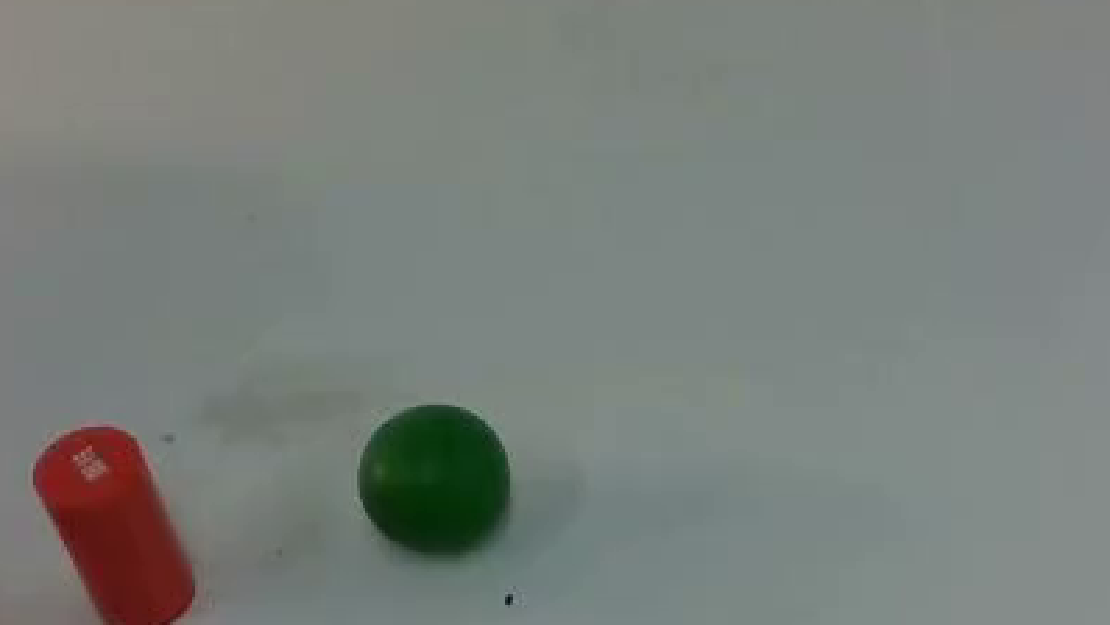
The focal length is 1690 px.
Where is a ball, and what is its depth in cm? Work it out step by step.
Position in the image: (436, 481)
Opposite edges: (358, 479), (508, 479)
Apparent size = 508 - 358 = 150 px
Physical size ≈ 4.3 cm
Distance from the camera = focal length * physical size / apparent size = 1690 * 4.3 / 150 = 48.4 cm
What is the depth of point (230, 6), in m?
0.707
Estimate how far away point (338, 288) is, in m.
0.589
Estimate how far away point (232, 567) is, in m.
0.508
